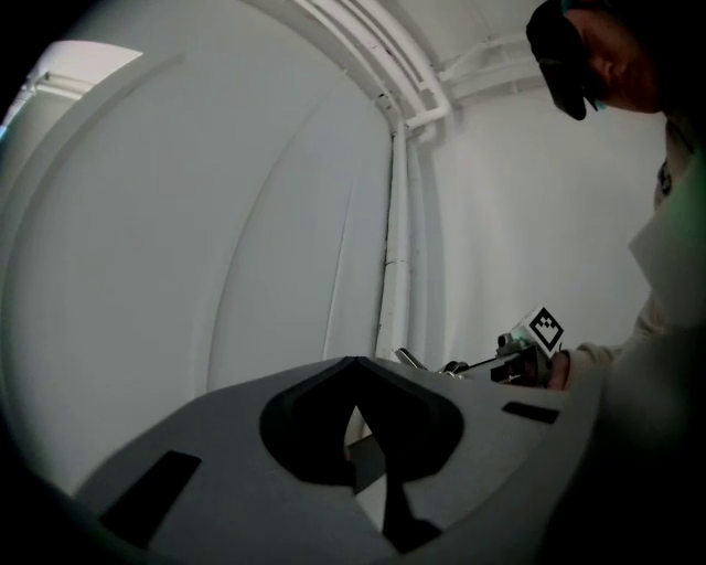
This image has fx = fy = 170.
Prompt: Need the farther of the spot at pixel (421, 348) and the spot at pixel (445, 240) from the camera. Use a full sentence.
Response: Comparing the spot at pixel (445, 240) and the spot at pixel (421, 348), the more distant object is the spot at pixel (445, 240).

Prompt: Camera-to-spot at pixel (355, 153) range? Use a full sentence.
Response: From the look of it, the spot at pixel (355, 153) is 61.2 cm from the camera.

Prompt: For my depth test, please say which of the spot at pixel (298, 162) and the spot at pixel (485, 371) is the farther object. Use a full sentence.
Response: Depth comparison of the spot at pixel (298, 162) and the spot at pixel (485, 371): the farther is the spot at pixel (298, 162).

Prompt: distance from camera to the spot at pixel (312, 162)? Use a full sentence.
Response: From the lens, the spot at pixel (312, 162) is about 44.7 cm away.

Prompt: Guess how far the spot at pixel (331, 230) is from the lens. Use a full sentence.
Response: The spot at pixel (331, 230) lies at roughly 48.8 cm from the camera.

Prompt: If you measured straight from the spot at pixel (355, 153) to the spot at pixel (421, 348) with a ruler, what would you get? Use a full sentence.
Response: The direct distance between the spot at pixel (355, 153) and the spot at pixel (421, 348) works out to 89.3 cm.

